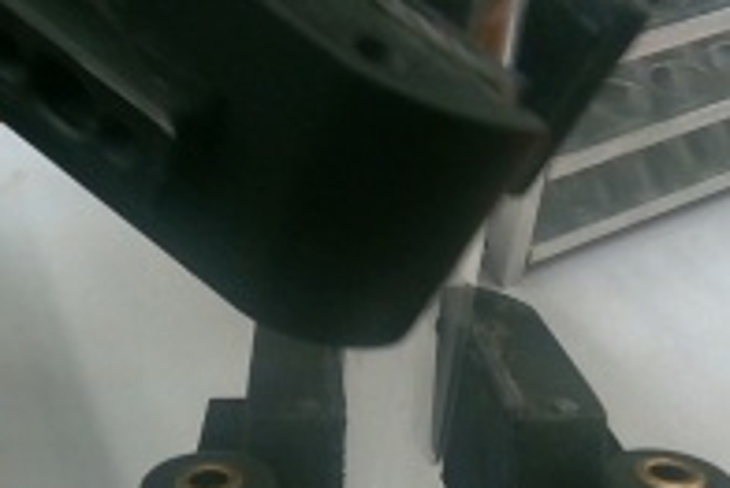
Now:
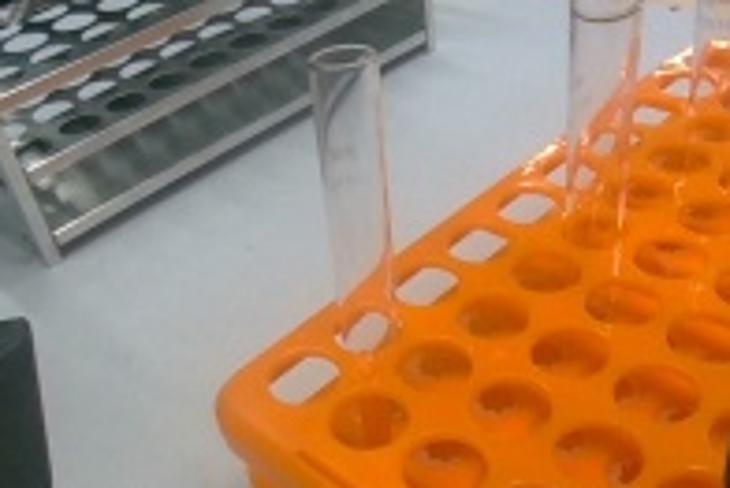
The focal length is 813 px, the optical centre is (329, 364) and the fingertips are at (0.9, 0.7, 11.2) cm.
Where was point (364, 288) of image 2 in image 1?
out of view
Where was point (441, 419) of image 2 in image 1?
out of view
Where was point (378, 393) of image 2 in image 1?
out of view
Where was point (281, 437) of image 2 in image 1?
out of view
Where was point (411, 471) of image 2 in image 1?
out of view
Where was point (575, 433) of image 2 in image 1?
out of view
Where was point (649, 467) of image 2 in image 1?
out of view
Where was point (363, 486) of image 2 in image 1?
out of view
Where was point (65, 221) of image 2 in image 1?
[554, 234]
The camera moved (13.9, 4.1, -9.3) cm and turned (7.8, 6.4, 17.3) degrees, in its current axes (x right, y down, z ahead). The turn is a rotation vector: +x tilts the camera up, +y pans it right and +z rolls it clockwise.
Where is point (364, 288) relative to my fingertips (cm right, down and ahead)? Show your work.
In image 1: out of view, so can't triangulate
Depth by eye ~ 20.4 cm
Right of the camera = (x - centre x) * depth / focal length = (364 - 329) * 20.4 / 813 = 0.9 cm
Down from the camera = (y - centre y) * depth / focal length = (288 - 364) * 20.4 / 813 = -1.9 cm
From the fingertips = (right, down, depth) - fingertips = (0.9, -1.9, 20.4) - (0.9, 0.7, 11.2) = (0.0, -2.6, 9.2) cm
Between the fingers? no
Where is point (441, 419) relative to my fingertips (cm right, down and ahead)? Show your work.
In image 1: out of view, so can't triangulate
Depth by eye ~ 18.0 cm
Right of the camera = (x - centre x) * depth / focal length = (441 - 329) * 18.0 / 813 = 2.5 cm
Down from the camera = (y - centre y) * depth / focal length = (419 - 364) * 18.0 / 813 = 1.2 cm
From the fingertips = (right, down, depth) - fingertips = (2.5, 1.2, 18.0) - (0.9, 0.7, 11.2) = (1.6, 0.5, 6.8) cm
Between the fingers? no
